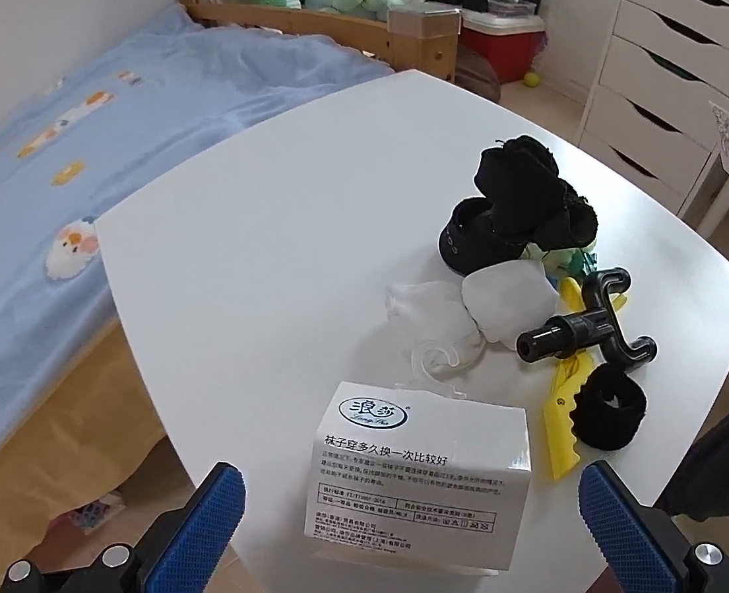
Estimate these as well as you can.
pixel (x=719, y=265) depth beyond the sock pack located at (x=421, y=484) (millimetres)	102
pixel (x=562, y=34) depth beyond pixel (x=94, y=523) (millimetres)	693
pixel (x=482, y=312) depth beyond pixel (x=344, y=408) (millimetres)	30
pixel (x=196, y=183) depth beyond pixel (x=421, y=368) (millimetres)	108
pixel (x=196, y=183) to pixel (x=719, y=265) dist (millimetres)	388
